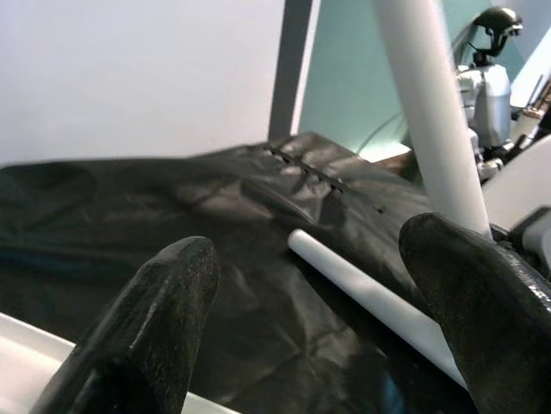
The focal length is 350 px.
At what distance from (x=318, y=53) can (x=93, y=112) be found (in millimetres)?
466

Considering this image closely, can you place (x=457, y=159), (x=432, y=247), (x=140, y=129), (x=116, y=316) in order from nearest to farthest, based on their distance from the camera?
(x=116, y=316) → (x=432, y=247) → (x=457, y=159) → (x=140, y=129)

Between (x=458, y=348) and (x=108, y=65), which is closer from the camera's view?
(x=458, y=348)

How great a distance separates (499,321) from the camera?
6.4 cm

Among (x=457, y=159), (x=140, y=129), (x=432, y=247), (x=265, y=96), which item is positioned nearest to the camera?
(x=432, y=247)

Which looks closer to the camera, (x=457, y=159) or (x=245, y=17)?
(x=457, y=159)

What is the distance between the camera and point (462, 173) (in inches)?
8.00

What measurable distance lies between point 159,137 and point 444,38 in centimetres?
42.5

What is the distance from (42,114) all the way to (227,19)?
284mm

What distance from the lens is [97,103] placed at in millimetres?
428

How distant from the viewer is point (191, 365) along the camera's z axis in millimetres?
78

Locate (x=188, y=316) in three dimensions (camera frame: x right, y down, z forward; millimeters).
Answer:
(-20, 24, 76)

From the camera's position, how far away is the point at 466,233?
7.8 cm

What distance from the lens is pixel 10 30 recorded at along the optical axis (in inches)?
13.27

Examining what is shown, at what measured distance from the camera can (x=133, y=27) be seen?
41.9 cm

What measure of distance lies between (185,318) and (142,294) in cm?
1.3

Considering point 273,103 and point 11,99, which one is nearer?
point 11,99

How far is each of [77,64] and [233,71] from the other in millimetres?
239

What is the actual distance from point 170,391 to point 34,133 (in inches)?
16.85

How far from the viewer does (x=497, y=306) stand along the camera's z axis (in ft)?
0.213

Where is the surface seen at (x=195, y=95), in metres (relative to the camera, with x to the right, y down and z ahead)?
(-0.130, -0.166, 0.530)

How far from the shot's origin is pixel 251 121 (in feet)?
2.148

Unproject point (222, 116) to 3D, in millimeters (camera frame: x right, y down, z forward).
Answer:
(-100, -148, 591)
